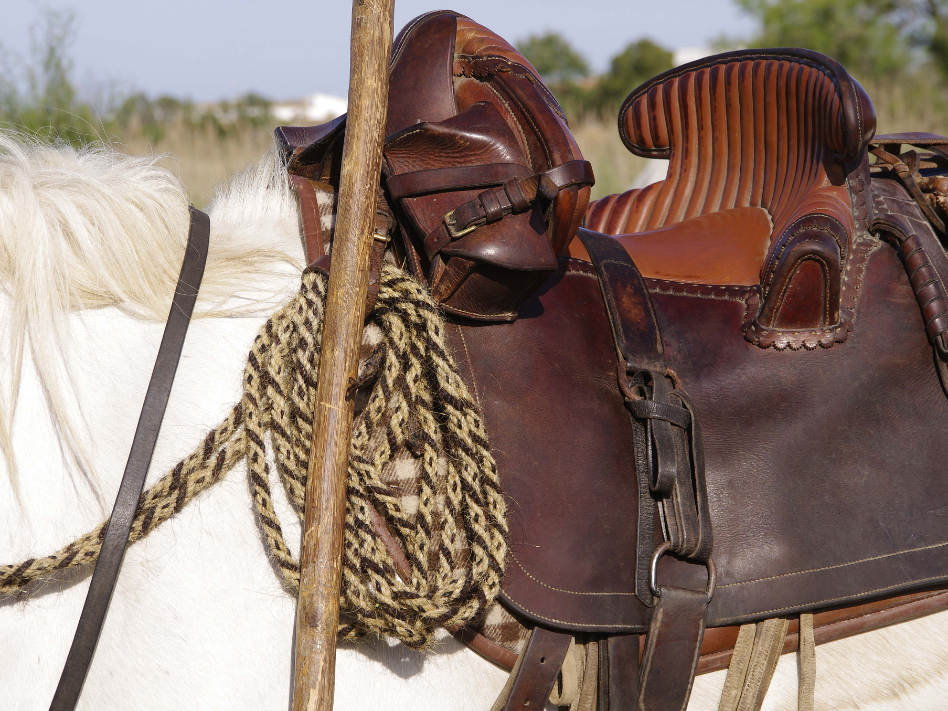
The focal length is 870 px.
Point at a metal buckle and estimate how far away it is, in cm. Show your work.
Position in the image: (654, 571)
Opposite edges: (650, 564), (716, 581)
Span in pixels = √((716 − 650)² + (581 − 564)²) = 68 px
True span ≈ 5.3 cm
Depth = focal length × true span / span in pixels = 870 × 5.3 / 68 = 67.8 cm
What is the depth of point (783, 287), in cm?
74.0
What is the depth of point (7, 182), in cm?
65.9
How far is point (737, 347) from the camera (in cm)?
74.6
